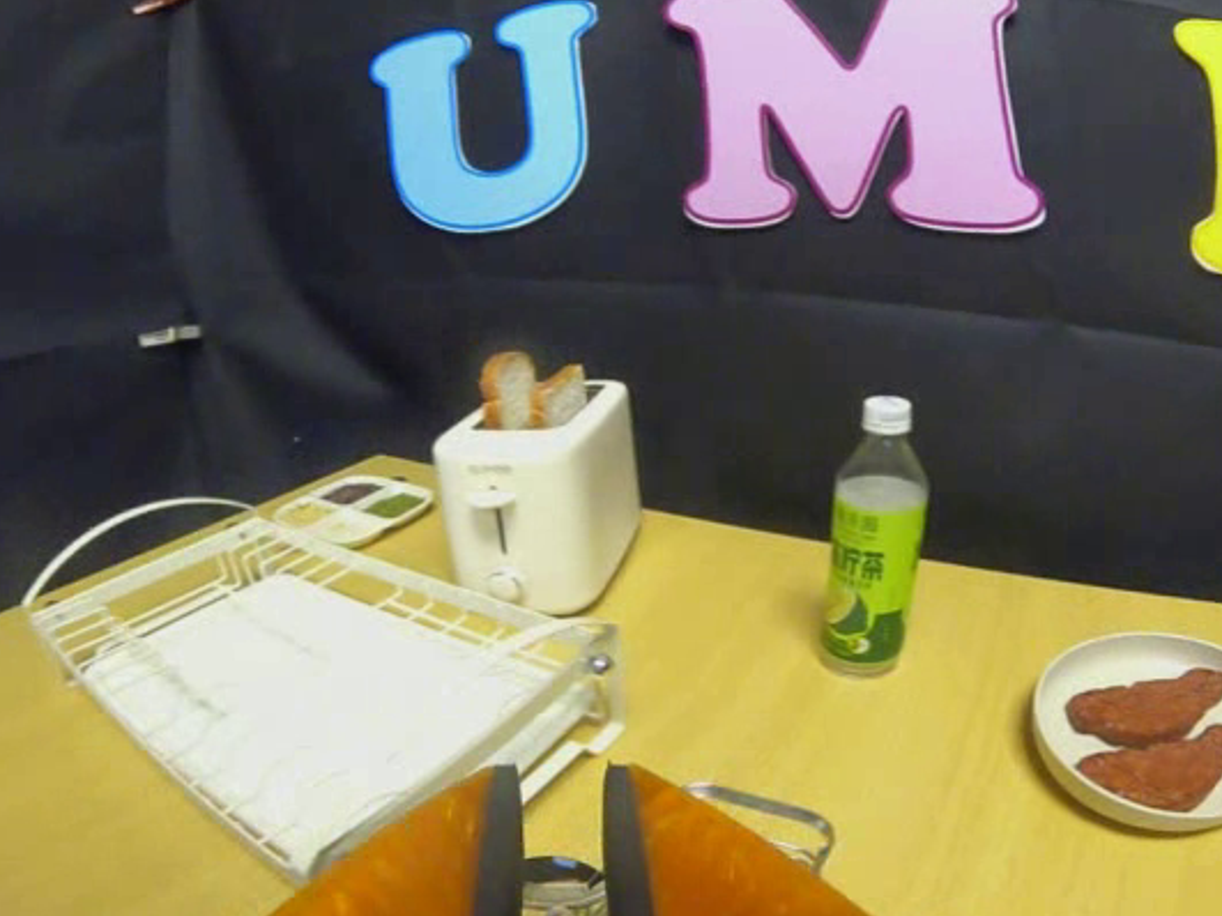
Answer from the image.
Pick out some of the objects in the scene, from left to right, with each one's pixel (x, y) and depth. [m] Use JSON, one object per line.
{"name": "white wire rack", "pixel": [309, 693], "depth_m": 0.499}
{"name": "blue letter U", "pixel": [433, 176], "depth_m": 0.840}
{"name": "bread slice", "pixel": [507, 380], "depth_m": 0.630}
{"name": "white toaster", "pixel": [541, 521], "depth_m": 0.557}
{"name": "green plastic bottle", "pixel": [880, 509], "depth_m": 0.434}

